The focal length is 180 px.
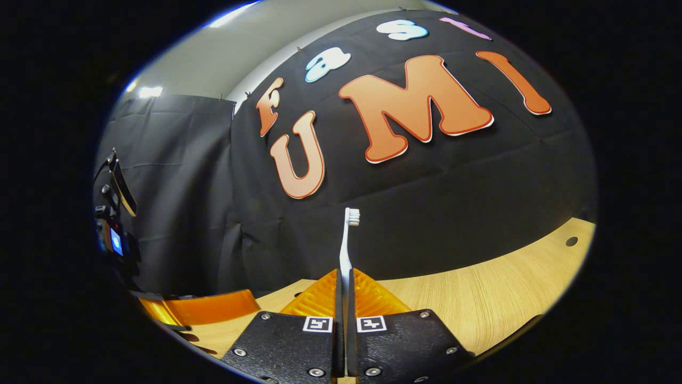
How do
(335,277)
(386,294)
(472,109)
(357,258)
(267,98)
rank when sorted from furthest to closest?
(267,98) → (357,258) → (472,109) → (335,277) → (386,294)

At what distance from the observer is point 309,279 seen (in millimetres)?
663

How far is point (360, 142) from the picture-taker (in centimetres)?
45.8

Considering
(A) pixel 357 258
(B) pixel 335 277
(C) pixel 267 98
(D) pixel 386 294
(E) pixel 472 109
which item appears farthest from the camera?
(C) pixel 267 98

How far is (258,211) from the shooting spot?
2.450 ft

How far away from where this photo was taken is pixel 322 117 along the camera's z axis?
519 millimetres

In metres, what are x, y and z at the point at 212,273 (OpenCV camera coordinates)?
(-0.700, 0.469, 0.625)

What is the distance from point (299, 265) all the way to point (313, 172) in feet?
1.48

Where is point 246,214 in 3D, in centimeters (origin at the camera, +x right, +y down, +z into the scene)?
(-48.6, 10.5, 76.2)

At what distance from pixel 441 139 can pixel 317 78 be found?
1.755ft

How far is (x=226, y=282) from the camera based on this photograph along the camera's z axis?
0.65 metres

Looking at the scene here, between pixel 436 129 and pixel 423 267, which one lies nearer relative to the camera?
pixel 436 129

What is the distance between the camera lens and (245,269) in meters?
0.70

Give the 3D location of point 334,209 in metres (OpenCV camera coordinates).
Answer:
(-0.025, 0.050, 0.554)

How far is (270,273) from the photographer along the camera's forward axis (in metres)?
0.69

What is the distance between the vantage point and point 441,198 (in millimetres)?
368

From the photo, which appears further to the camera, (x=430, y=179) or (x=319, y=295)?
(x=430, y=179)

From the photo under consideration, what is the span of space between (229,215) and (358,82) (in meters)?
0.89

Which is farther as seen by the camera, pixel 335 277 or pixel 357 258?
pixel 357 258

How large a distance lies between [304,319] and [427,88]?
20.29 inches

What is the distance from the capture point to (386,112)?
15.51 inches

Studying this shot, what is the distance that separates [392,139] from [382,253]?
374 mm

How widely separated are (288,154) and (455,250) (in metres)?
0.69
